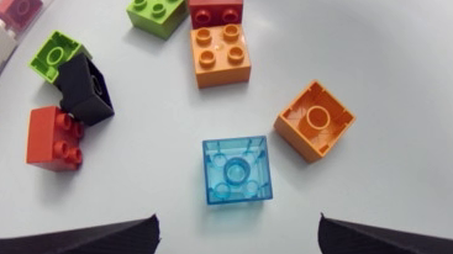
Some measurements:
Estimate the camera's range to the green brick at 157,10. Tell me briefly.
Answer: Roughly 15.7 cm from the viewpoint.
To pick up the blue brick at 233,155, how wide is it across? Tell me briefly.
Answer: Probably around 3.1 cm.
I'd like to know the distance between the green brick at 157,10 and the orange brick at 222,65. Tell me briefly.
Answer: Around 6.1 cm.
